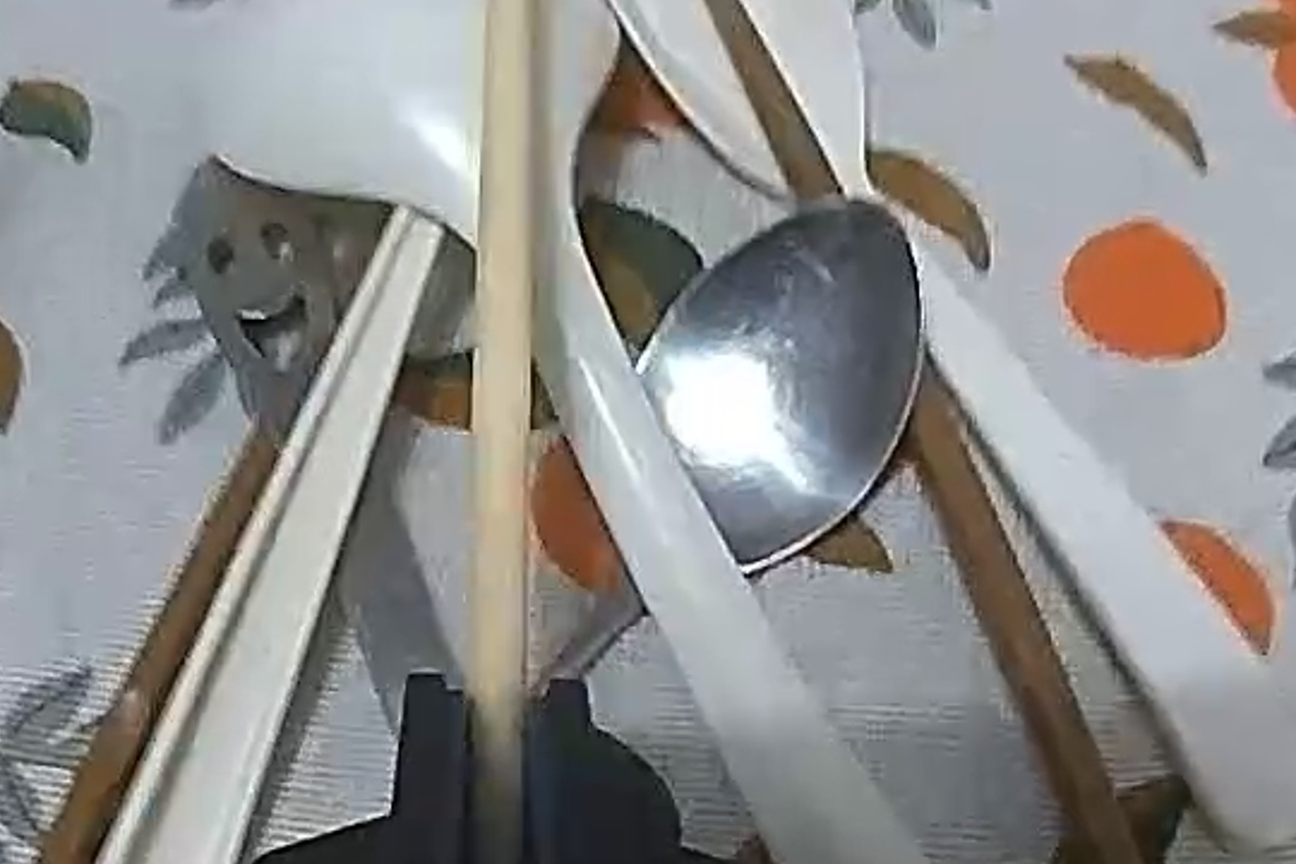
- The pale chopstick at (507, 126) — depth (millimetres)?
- 156 mm
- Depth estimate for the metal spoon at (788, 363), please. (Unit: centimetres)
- 15.3 cm
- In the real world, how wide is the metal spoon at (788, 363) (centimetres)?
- 3.0 cm
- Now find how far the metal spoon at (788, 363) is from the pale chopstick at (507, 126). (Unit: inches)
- 1.5 in
